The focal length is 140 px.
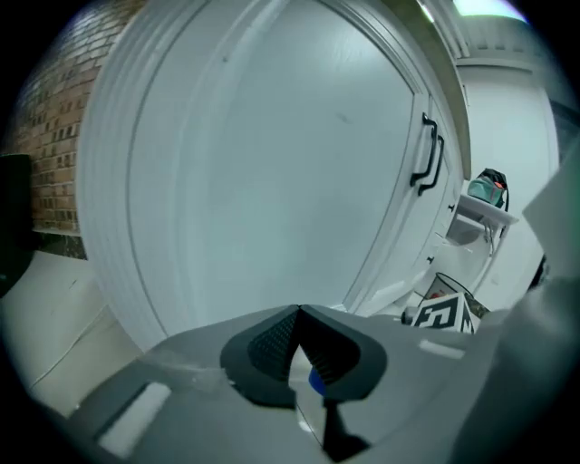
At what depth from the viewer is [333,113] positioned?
81mm

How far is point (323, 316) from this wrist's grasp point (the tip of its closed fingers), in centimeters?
3.0

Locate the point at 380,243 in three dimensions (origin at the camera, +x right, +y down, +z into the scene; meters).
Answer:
(0.120, 0.010, 0.176)

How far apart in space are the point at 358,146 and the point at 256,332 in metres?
0.159

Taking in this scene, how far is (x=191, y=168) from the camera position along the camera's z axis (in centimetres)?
6.4

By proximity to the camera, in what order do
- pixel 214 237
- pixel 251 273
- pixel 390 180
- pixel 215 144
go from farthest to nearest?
pixel 390 180
pixel 251 273
pixel 214 237
pixel 215 144

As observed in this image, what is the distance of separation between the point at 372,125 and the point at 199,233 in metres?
0.173

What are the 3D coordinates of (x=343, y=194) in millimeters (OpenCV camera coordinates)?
(44, -38, 118)

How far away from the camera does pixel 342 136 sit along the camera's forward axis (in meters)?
0.093

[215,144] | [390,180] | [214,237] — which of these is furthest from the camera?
[390,180]

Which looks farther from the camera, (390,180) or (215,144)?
(390,180)

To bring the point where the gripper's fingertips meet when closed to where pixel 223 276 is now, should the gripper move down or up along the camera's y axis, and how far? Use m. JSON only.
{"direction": "up", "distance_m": 0.020}

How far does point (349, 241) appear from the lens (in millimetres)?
147

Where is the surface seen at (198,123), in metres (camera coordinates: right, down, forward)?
(-0.054, -0.063, 0.054)

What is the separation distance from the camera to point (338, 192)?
0.115 meters

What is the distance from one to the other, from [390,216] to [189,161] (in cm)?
21.2

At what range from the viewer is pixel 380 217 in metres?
0.154

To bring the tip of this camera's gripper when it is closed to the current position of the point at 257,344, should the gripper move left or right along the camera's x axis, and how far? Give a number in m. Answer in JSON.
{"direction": "left", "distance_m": 0.027}

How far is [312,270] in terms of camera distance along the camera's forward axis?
0.141 m

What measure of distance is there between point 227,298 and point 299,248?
0.266ft

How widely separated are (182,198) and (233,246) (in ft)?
0.156

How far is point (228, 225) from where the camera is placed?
88 millimetres

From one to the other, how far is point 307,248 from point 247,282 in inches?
2.44

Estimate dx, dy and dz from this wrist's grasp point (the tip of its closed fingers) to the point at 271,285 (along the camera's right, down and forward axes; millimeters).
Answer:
(-31, -5, 16)

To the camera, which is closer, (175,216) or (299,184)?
(175,216)

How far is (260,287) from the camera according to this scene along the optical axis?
121 millimetres

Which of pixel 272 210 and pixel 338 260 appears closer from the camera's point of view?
pixel 272 210
